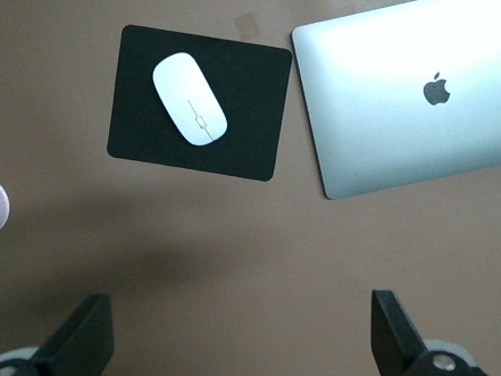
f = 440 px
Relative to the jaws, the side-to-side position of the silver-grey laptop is 0.209 meters to the right.
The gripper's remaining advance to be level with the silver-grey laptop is 0.362 meters.
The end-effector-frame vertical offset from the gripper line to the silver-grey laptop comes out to 0.090 meters up.
